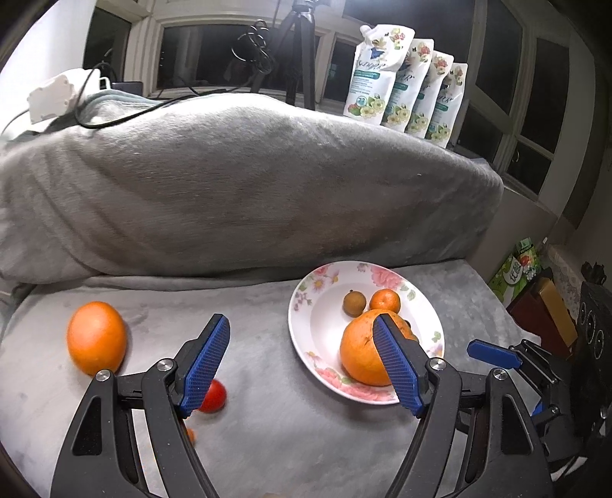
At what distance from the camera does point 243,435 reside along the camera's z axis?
5.79 inches

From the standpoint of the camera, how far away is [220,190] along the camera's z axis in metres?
0.188

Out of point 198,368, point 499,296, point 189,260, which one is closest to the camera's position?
point 198,368

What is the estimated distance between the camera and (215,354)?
3.72 inches

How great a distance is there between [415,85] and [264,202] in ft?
1.280

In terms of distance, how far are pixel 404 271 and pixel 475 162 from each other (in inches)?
10.04

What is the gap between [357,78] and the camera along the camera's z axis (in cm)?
34.6

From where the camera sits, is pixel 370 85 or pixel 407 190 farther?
pixel 370 85

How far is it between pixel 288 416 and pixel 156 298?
0.189 metres

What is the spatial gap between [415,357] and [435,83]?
0.509 m

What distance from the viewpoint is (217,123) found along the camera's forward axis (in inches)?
6.36

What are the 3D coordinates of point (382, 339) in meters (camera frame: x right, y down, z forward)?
(0.039, 0.041, 0.103)

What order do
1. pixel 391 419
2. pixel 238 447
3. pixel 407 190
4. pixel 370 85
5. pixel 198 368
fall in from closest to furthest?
pixel 198 368, pixel 238 447, pixel 391 419, pixel 407 190, pixel 370 85

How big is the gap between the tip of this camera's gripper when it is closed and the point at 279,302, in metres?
0.136

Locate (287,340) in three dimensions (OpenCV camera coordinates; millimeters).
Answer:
(-14, 87, 228)

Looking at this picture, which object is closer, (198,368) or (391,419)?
(198,368)

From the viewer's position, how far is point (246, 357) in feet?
0.672

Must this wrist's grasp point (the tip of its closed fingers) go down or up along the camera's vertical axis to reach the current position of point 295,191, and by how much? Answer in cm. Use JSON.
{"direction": "up", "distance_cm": 9.2}

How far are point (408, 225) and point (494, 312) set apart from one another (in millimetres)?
235

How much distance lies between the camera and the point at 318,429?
16.1 cm

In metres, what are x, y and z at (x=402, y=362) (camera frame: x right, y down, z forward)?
(0.039, 0.042, 0.078)

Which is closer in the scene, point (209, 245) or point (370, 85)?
point (209, 245)

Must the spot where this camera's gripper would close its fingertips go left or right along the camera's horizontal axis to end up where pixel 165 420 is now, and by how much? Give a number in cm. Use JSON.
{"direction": "left", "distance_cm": 3.9}

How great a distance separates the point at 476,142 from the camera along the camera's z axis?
112.4cm

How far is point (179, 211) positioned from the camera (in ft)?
0.623

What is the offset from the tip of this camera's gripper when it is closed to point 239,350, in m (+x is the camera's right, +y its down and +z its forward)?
(-0.060, 0.058, 0.079)
